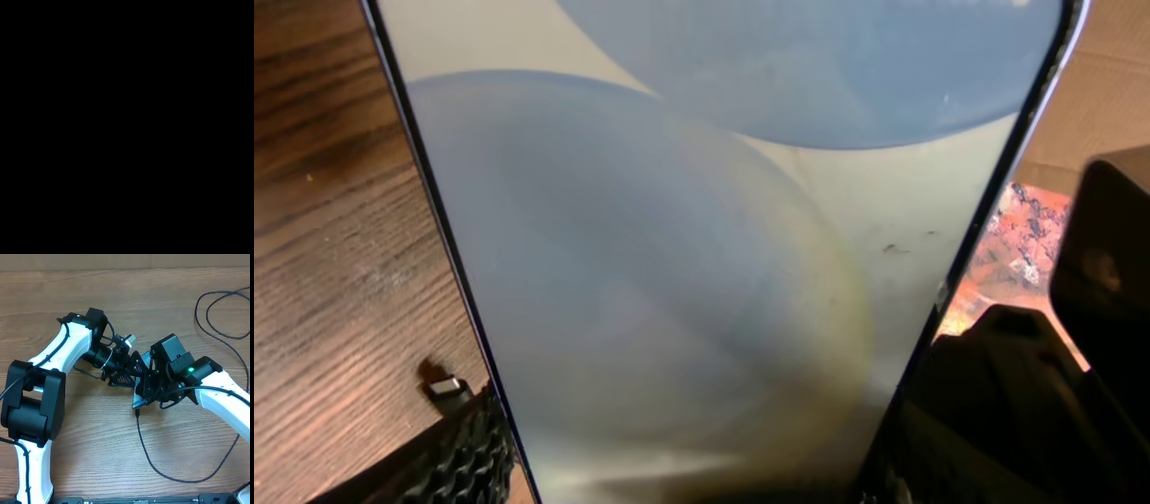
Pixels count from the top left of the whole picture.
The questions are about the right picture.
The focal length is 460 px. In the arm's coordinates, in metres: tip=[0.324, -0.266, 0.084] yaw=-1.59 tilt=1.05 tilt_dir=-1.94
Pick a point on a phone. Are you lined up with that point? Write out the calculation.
Phone: pixel (703, 253)
Spot straight below the gripper: (698, 414)
Error right in the image ≈ 0.002 m
Error up in the image ≈ 0.045 m
Image right, in the arm's axes = (cos(yaw), sin(yaw)) = (cos(-1.59), sin(-1.59)) = (-0.019, -1.000)
Image up, in the arm's axes = (-sin(yaw), cos(yaw)) = (1.000, -0.019)
Move = error right · image right + error up · image up = 0.002 · (-0.019, -1.000) + 0.045 · (1.000, -0.019) = (0.045, -0.003) m
Goal = tip + move = (0.324, -0.266) + (0.045, -0.003) = (0.369, -0.269) m
Length of the move = √(0.045² + (-0.003)²) = 0.045 m
Lined up (within 0.02 m)? 0.045 ≥ 0.02, so no
